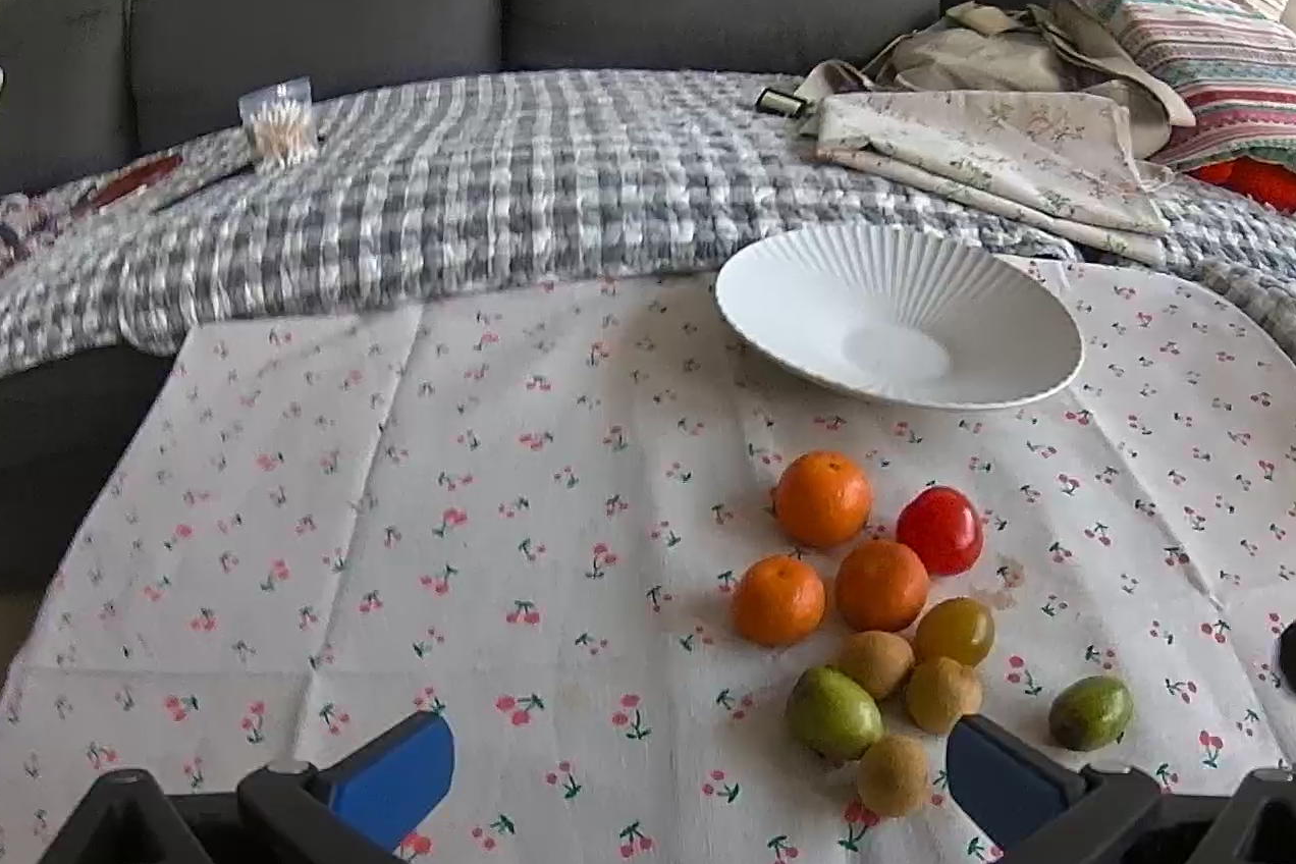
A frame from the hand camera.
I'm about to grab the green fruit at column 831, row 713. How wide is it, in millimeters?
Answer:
about 33 millimeters
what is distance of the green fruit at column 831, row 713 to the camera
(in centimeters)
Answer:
about 24.9 centimeters
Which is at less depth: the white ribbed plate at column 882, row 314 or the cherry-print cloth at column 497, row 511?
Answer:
the cherry-print cloth
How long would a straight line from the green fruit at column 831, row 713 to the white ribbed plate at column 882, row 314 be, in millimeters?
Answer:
about 305 millimeters
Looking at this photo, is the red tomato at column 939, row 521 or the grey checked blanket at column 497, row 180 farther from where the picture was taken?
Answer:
the grey checked blanket
